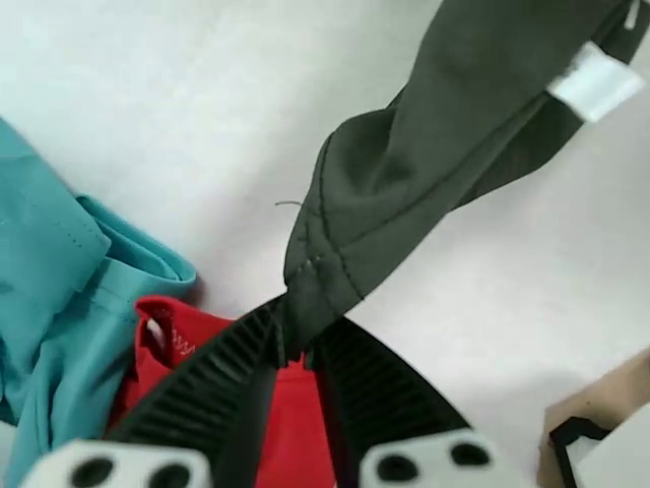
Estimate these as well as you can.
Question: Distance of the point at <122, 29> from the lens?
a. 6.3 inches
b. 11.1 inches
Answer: a. 6.3 inches

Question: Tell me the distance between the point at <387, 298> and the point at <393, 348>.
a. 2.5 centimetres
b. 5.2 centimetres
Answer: a. 2.5 centimetres

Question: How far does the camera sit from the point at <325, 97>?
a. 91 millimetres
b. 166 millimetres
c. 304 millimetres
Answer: b. 166 millimetres

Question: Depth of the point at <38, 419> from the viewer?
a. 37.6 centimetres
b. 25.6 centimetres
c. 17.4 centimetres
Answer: c. 17.4 centimetres

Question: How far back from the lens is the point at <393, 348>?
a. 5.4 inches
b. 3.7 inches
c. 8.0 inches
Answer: c. 8.0 inches

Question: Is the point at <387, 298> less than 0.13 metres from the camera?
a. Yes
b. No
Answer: b. No

